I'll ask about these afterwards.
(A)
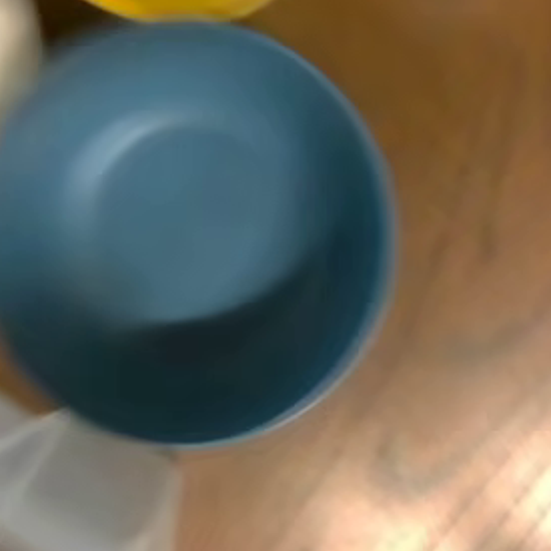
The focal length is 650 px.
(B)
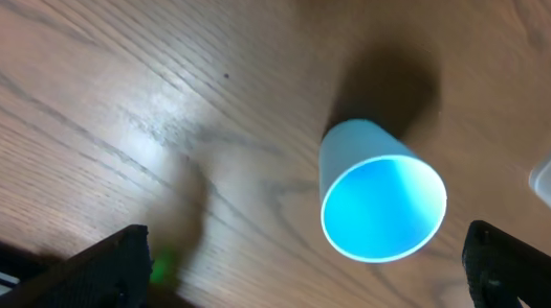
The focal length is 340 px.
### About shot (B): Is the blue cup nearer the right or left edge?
Right.

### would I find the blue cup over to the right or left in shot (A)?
Left.

